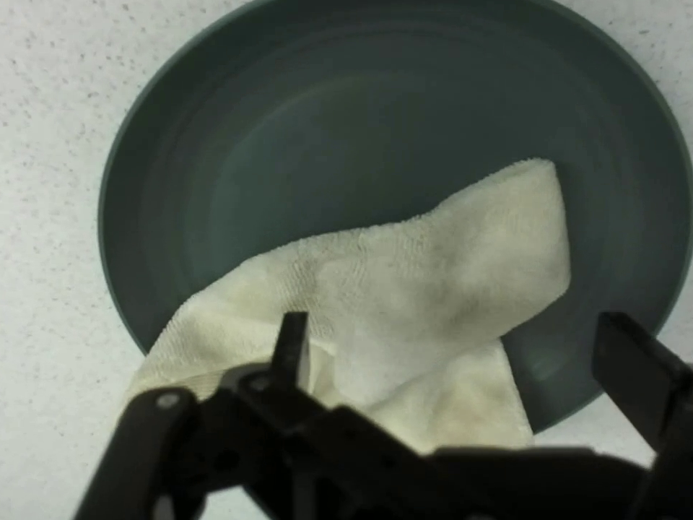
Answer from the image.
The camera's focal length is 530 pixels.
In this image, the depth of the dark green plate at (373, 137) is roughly 23.1 cm.
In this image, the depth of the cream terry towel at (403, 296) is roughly 23.5 cm.
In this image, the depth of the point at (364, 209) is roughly 25.0 cm.
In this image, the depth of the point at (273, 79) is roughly 21.5 cm.
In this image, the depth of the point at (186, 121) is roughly 21.6 cm.
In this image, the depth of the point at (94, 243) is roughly 26.9 cm.
